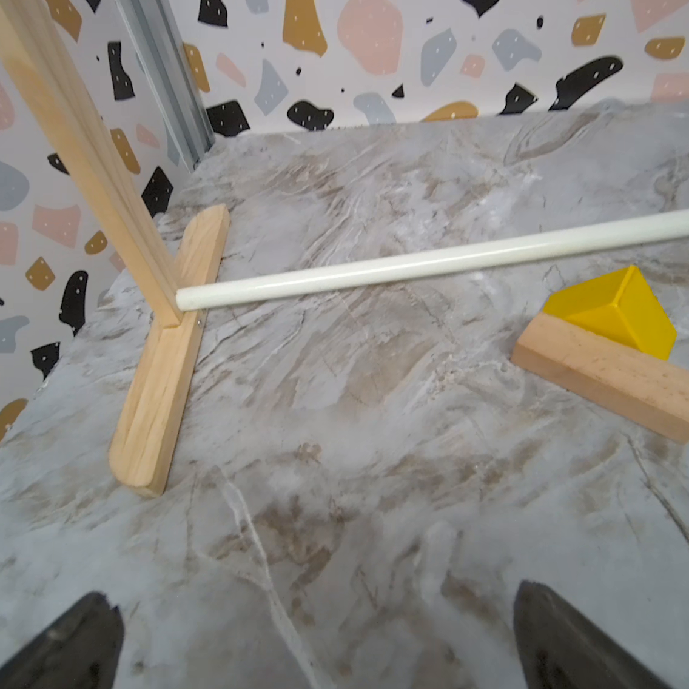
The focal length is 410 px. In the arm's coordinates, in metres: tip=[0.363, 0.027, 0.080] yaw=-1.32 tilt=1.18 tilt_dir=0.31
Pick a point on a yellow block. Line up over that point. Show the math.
Yellow block: pixel (613, 305)
Spot straight below the gripper: (347, 657)
Error right in the image ≈ 0.127 m
Error up in the image ≈ 0.114 m
Image right, in the arm's axes = (cos(yaw), sin(yaw)) = (cos(-1.32), sin(-1.32)) = (0.248, -0.969)
Image up, in the arm's axes = (-sin(yaw), cos(yaw)) = (0.969, 0.248)
Move = error right × image right + error up × image up = 0.127 × (0.248, -0.969) + 0.114 × (0.969, 0.248) = (0.142, -0.095) m
New position = tip + move = (0.363, 0.027) + (0.142, -0.095) = (0.505, -0.068) m
Length of the move = √(0.142² + (-0.095)²) = 0.171 m
Already lined up (within 0.02 m)? 0.171 ≥ 0.02, so no
